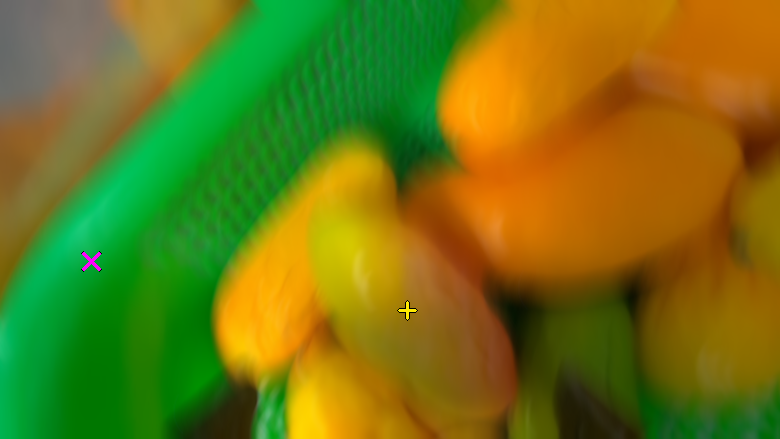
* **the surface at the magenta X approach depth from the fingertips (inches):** 0.7
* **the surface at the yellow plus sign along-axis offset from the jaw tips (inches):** 0.6
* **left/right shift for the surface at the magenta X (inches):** left by 3.9
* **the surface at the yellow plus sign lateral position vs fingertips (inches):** left by 0.1
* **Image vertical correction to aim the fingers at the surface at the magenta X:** up
